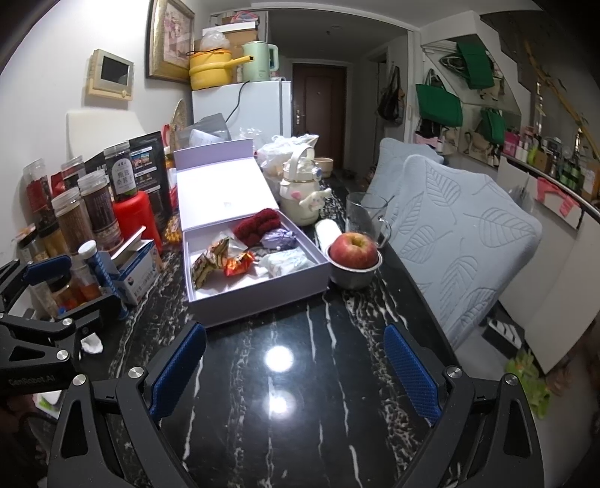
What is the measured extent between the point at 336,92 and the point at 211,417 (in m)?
4.150

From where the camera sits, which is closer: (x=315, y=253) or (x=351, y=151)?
(x=315, y=253)

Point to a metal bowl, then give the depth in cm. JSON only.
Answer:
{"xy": [352, 277], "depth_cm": 35.4}

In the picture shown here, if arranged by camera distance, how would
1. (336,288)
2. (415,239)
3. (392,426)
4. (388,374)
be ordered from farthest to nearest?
(415,239)
(336,288)
(388,374)
(392,426)

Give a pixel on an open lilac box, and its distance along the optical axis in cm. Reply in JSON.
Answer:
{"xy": [263, 300], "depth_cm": 33.5}

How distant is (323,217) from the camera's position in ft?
2.018

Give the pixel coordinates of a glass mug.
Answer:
[366, 216]

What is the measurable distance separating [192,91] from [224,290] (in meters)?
1.086

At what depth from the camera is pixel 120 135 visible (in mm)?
485

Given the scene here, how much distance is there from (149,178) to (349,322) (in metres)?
0.530

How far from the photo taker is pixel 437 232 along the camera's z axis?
1.566 feet

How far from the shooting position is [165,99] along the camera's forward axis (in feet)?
2.451

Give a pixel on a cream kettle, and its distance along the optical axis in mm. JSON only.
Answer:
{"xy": [300, 188], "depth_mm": 500}

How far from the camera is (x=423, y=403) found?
0.222 feet

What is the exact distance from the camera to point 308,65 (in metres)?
2.806

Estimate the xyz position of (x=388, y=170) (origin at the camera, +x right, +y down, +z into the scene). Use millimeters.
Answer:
(415, -381, 924)

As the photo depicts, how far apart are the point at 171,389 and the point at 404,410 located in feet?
0.848

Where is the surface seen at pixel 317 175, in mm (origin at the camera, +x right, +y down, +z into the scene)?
(49, -183, 500)

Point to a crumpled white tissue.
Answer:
[92,344]

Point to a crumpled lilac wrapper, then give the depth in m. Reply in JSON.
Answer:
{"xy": [279, 238], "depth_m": 0.439}

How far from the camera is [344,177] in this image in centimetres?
346.5

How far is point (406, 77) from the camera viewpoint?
1.433m

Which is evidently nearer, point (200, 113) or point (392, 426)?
point (392, 426)
